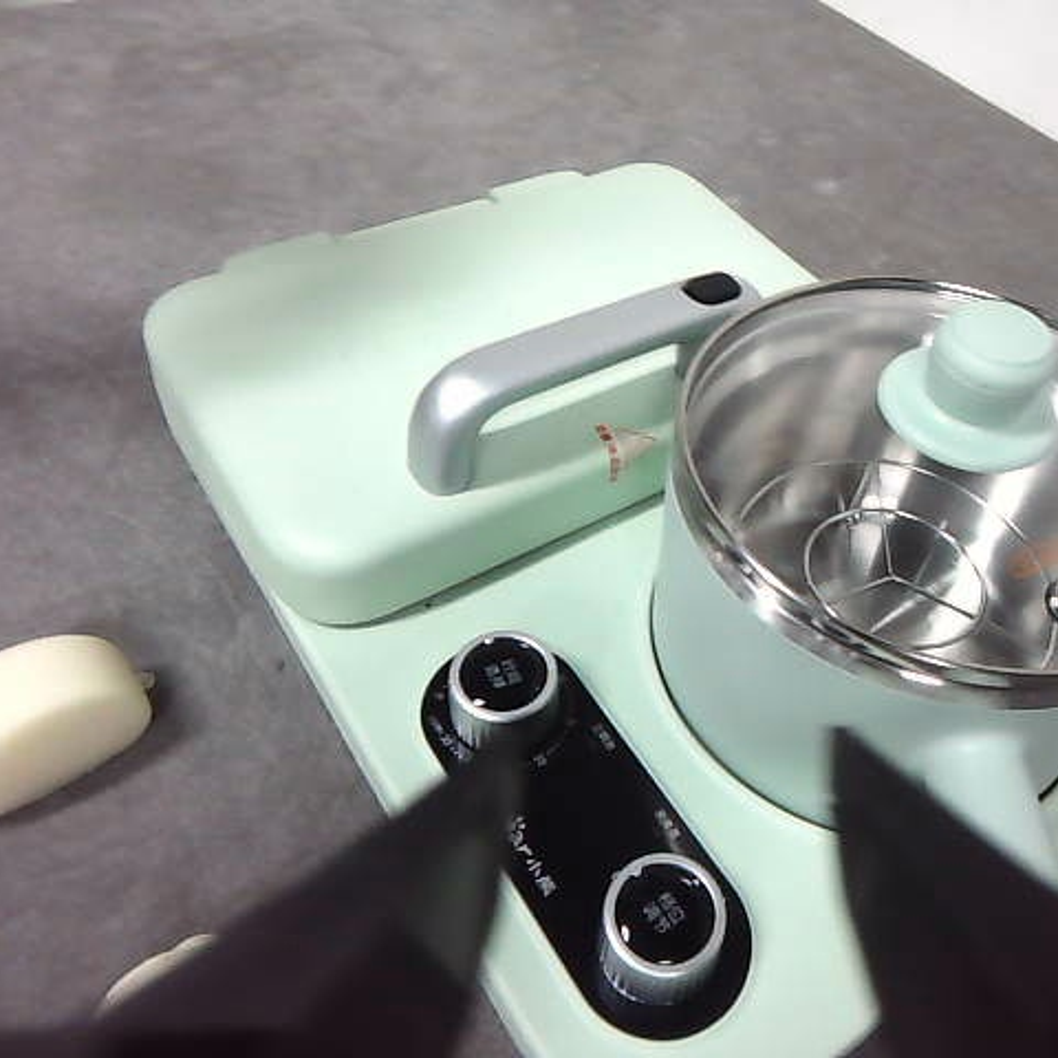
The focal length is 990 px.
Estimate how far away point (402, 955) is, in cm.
8.4
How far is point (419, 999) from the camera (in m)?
0.089
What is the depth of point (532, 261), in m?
0.415
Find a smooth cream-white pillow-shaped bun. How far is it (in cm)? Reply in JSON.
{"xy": [42, 710], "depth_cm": 31.6}
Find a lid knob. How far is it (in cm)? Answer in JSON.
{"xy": [964, 397], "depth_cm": 25.2}
